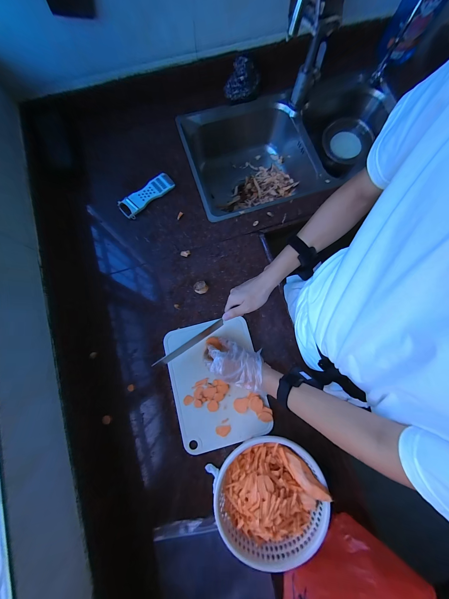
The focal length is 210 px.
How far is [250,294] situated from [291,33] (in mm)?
557

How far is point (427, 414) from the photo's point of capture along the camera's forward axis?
0.211m

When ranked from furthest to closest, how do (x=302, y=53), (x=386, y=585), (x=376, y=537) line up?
(x=302, y=53), (x=376, y=537), (x=386, y=585)

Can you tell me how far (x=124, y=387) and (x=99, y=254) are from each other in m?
0.361

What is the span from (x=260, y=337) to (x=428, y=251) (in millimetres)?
398

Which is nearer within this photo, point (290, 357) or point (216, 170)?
point (290, 357)

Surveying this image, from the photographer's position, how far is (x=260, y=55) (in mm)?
594

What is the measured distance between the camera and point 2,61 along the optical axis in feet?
1.661

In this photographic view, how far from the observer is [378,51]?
2.215 feet

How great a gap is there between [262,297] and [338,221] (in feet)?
0.643

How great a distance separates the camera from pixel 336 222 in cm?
38.2

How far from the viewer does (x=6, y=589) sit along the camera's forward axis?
28.4 cm

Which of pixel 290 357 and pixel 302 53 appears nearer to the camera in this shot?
pixel 290 357

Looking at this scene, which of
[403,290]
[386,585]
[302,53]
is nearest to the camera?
[403,290]

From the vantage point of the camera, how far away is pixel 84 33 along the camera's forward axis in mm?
508

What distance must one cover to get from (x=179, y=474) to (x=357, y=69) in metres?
1.294

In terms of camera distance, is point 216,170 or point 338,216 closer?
point 338,216

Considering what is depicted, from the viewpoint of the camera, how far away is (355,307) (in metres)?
0.288

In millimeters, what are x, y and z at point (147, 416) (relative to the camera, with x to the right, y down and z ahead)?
(-186, 283, 512)

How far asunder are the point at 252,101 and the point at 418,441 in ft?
2.925

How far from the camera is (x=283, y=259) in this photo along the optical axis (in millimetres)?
427

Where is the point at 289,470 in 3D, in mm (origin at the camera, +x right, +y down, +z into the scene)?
(135, 355, 440)

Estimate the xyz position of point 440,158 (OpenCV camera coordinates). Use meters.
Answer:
(0.186, -0.122, 0.182)
